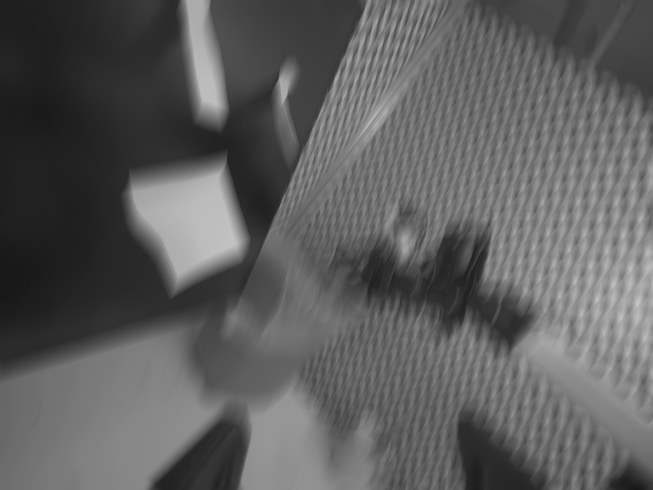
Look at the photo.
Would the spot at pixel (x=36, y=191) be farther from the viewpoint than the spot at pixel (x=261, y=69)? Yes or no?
no

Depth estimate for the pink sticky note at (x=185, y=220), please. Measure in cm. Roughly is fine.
21

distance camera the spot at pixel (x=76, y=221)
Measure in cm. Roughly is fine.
16

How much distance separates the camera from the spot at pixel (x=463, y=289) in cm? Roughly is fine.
37

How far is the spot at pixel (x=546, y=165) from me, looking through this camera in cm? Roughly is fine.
58

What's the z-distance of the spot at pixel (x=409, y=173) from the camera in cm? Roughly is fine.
69

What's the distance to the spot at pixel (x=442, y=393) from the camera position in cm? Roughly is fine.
62

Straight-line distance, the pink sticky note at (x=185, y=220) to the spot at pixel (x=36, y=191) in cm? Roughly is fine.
8

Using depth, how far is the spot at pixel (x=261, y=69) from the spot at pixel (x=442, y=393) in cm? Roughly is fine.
69

